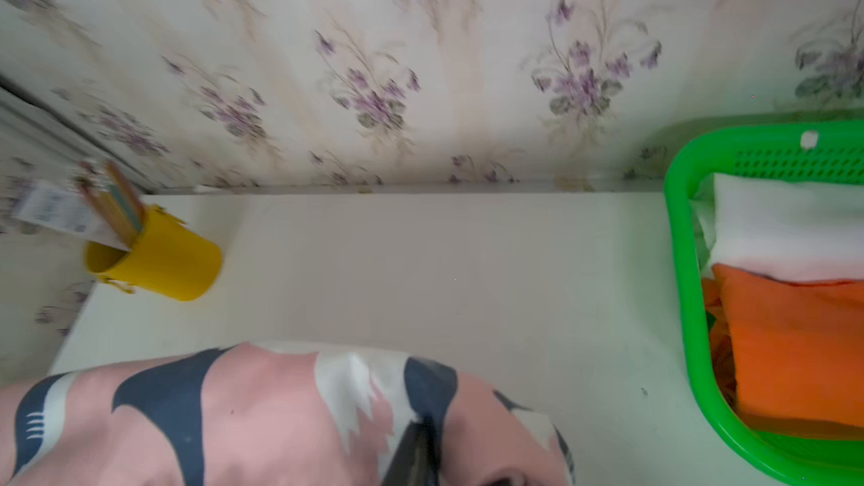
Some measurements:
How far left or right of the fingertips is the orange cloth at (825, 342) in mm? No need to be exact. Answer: right 292
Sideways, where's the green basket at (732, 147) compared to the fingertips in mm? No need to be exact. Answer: right 283
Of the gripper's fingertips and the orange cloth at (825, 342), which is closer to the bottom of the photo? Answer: the gripper's fingertips
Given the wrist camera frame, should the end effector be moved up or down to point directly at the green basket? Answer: up
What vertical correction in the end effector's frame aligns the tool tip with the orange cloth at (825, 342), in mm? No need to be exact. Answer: down 83
